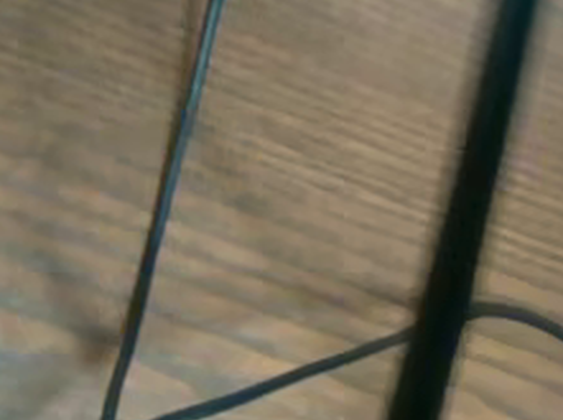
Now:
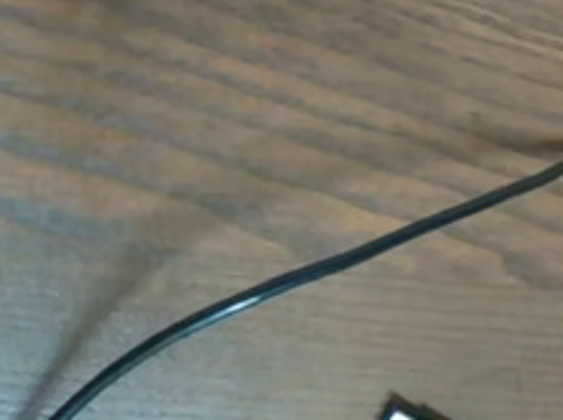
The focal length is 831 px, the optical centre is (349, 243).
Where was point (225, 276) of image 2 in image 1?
[130, 410]
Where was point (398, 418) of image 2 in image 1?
out of view
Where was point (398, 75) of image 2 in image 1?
[301, 235]
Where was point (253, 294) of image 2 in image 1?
out of view
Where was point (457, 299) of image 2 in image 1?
out of view
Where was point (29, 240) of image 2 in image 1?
out of view
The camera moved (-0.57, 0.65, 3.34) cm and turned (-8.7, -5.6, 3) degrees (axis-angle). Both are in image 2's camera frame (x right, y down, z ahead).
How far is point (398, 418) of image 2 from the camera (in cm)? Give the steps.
In image 1: out of view, so can't triangulate
Depth ≈ 28.8 cm
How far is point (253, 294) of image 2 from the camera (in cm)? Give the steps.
In image 1: out of view, so can't triangulate
Depth ≈ 27.0 cm
